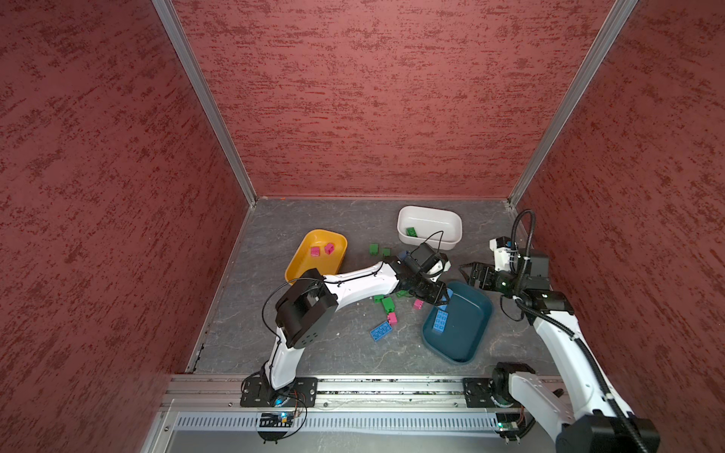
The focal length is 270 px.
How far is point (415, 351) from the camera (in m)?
0.83
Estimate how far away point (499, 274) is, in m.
0.71
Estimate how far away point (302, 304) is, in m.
0.52
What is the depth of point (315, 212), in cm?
120.2
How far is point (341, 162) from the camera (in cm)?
113.0
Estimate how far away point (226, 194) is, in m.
1.09
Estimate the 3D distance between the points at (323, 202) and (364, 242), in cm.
30.1
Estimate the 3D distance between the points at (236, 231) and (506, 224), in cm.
115.2
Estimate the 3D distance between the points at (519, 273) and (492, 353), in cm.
33.4
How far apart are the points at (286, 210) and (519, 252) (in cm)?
92.8
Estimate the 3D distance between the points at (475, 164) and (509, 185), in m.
0.22
